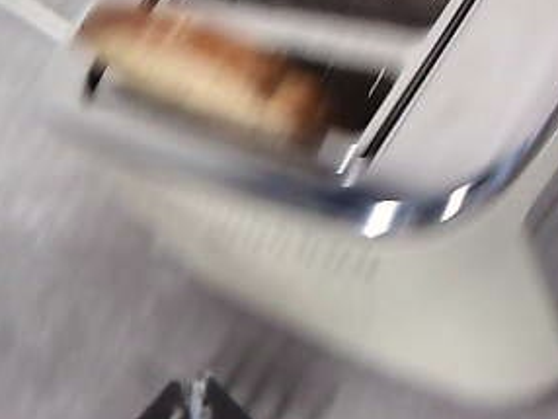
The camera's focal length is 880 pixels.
In the actual world, the point at 555,151 is how far from the point at 272,51 (meters)? 0.118
Where along the depth axis is the point at 82,373, counting from the camera (meters)? 0.545
How long would a straight line from the point at 102,367 to the point at 377,269 be (meters)? 0.270
whether the point at 272,51 is farther from the viewer than the point at 51,160 No.
